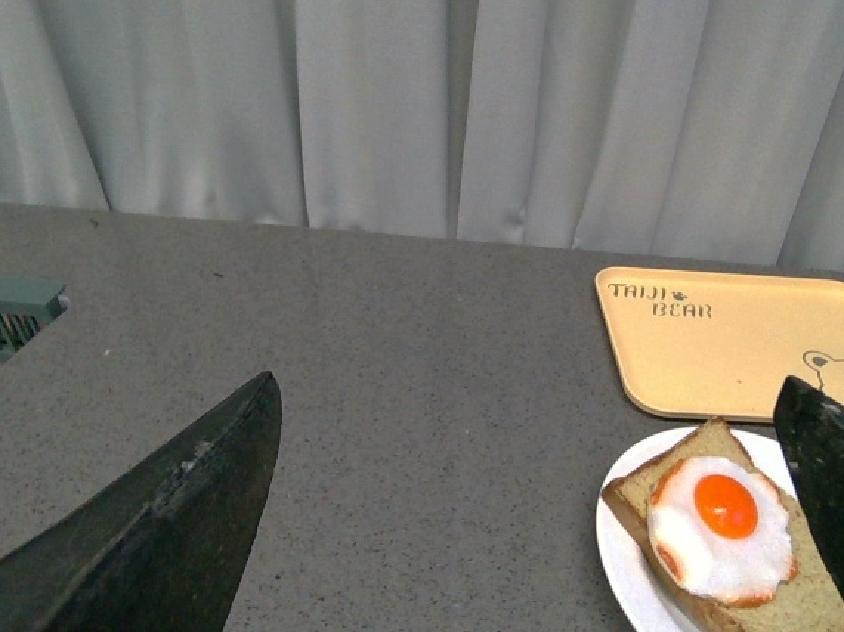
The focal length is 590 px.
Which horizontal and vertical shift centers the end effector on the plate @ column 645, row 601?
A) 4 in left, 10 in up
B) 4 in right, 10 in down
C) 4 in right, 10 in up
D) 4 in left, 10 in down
B
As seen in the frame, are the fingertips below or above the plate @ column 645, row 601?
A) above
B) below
A
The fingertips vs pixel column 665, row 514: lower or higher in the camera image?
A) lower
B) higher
B
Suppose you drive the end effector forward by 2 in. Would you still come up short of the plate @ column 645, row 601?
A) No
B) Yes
B
